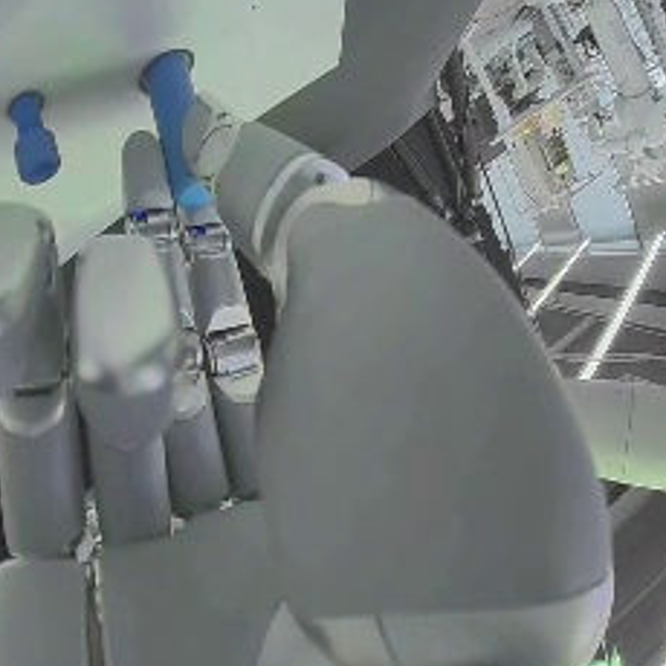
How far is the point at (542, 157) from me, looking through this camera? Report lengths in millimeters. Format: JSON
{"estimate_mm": 3025}

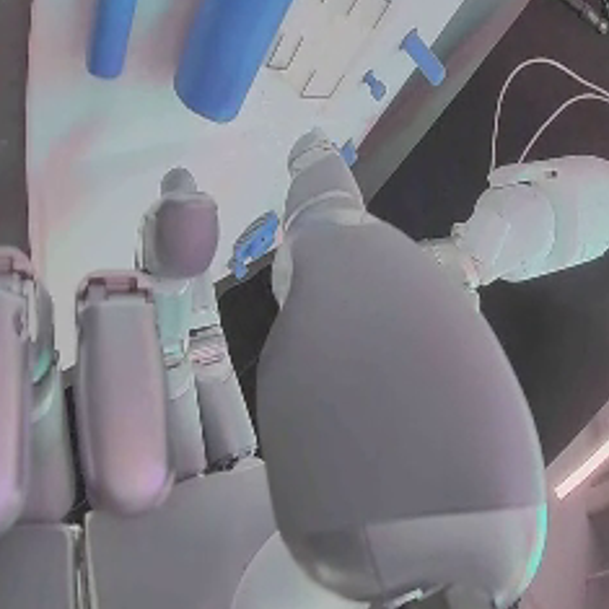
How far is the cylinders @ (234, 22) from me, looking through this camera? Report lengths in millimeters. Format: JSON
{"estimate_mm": 108}

